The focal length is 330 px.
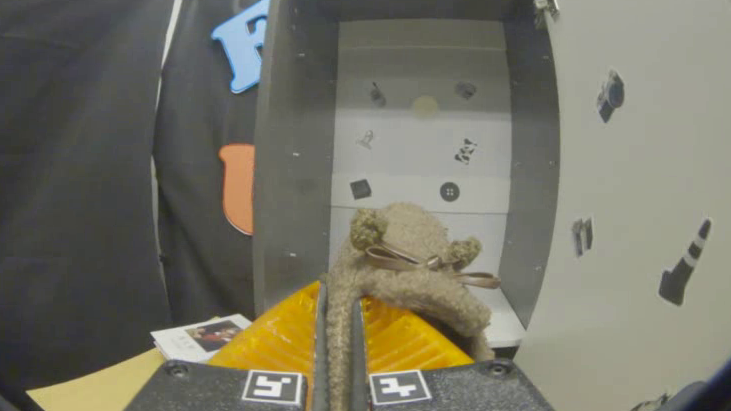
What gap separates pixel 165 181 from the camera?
2.920 ft

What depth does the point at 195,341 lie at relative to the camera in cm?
60.9

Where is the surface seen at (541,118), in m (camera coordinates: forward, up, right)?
(0.404, 0.132, 0.254)

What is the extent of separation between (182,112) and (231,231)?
464 millimetres

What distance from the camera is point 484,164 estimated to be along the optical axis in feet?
1.908

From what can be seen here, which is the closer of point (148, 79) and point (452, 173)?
point (452, 173)

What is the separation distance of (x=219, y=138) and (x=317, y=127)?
0.511m

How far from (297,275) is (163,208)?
0.686m

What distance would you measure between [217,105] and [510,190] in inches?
33.61

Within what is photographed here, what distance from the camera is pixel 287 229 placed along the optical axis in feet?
1.479

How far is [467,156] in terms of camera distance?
0.586 metres

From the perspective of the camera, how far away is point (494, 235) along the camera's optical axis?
592 mm

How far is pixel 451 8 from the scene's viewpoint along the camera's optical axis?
489mm

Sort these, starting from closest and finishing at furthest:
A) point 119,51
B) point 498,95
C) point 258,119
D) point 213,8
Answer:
point 258,119 < point 498,95 < point 119,51 < point 213,8

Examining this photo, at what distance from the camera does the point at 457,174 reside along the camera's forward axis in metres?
0.593

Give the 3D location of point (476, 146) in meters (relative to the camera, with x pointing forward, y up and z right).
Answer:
(0.581, 0.121, 0.210)

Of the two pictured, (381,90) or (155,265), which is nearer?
(381,90)

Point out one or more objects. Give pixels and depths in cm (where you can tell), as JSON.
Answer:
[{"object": "white cabinet door", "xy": [646, 124]}, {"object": "dark grey shoe cabinet", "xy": [295, 124], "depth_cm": 43.9}, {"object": "booklet", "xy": [200, 338], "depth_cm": 62.6}, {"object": "black cloth wall", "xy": [24, 153]}, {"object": "fuzzy tan shoe", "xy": [412, 262]}]
